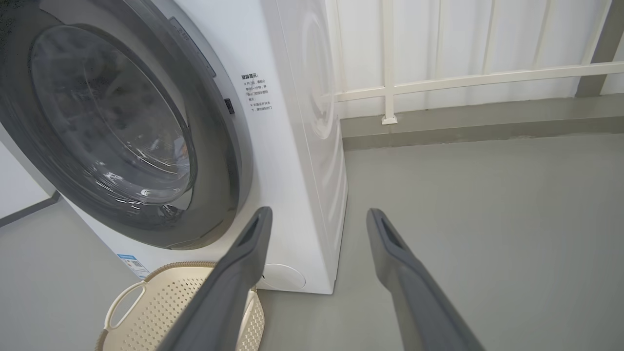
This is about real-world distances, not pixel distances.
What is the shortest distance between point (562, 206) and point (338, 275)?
0.62 metres

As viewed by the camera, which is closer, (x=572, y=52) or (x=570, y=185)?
(x=570, y=185)

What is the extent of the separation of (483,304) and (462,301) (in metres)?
0.04

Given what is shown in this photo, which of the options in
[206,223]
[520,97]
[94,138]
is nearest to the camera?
[206,223]

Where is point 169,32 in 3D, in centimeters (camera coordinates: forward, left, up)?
(23.4, 14.6, 14.5)

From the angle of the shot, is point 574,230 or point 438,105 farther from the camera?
point 438,105

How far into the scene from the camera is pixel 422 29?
898 millimetres

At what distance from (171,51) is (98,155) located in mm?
344

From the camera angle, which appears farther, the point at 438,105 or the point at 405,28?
the point at 438,105

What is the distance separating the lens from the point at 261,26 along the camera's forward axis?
0.834 ft

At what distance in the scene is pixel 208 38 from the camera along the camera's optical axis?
0.889 feet

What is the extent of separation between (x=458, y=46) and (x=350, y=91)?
17.58 inches

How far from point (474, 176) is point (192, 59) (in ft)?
2.83

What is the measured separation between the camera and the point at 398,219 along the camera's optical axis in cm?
68.4

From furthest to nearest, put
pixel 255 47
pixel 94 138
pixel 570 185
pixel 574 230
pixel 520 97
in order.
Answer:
pixel 520 97 → pixel 570 185 → pixel 574 230 → pixel 94 138 → pixel 255 47

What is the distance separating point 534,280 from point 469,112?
780 millimetres

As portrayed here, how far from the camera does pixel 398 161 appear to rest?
95.4cm

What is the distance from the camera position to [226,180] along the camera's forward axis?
0.32 meters

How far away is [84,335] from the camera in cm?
54.7

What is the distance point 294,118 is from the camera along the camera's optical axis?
1.063 ft

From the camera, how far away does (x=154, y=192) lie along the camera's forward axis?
17.46 inches

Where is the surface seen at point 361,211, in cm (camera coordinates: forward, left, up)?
(73.8, -15.2, -11.4)

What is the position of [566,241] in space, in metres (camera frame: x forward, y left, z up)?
(0.513, -0.576, -0.149)
